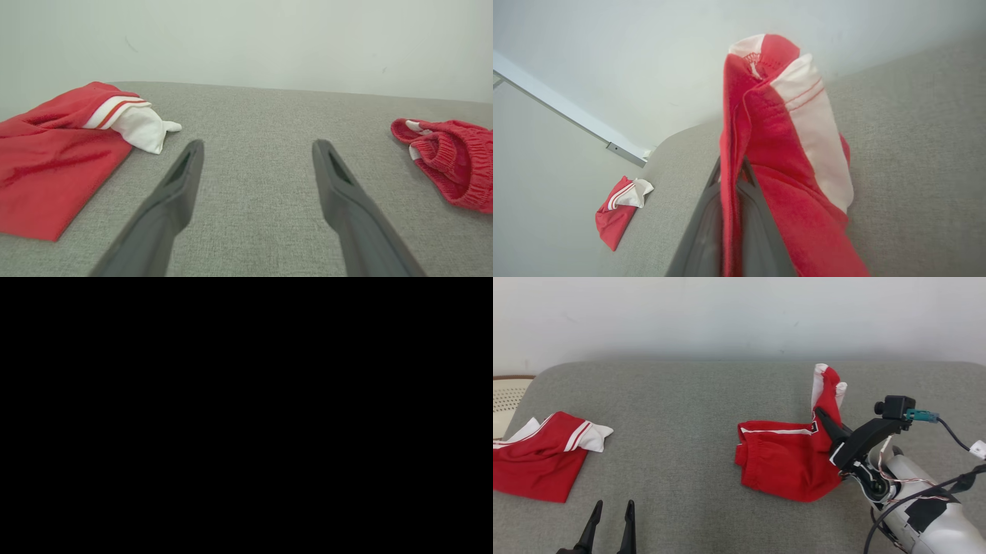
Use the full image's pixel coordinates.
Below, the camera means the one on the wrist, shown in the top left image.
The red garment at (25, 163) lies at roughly 20.6cm from the camera.
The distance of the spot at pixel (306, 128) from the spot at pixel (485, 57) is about 56.6cm.
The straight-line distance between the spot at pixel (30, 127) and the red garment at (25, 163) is 2.9cm.
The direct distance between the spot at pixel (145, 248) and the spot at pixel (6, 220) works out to 19.7cm.
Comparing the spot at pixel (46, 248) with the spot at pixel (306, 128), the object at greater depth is the spot at pixel (306, 128).
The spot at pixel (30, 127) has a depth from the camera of 21.3cm.
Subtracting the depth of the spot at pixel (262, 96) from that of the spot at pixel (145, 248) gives -33.7cm.
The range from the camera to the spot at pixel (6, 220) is 19.5cm.
